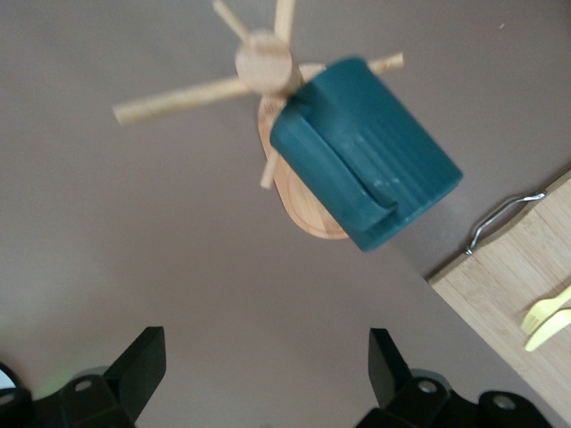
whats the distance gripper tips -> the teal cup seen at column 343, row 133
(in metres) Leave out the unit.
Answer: 0.115
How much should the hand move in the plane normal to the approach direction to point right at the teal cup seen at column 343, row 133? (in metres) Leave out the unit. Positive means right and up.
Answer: 0.039, 0.105
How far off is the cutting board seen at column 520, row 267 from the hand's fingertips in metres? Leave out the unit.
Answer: 0.412
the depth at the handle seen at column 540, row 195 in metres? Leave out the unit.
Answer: 0.417
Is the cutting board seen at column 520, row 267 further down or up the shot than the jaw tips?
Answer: up
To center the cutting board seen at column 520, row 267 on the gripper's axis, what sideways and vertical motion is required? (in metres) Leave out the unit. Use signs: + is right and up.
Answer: 0.307, -0.025
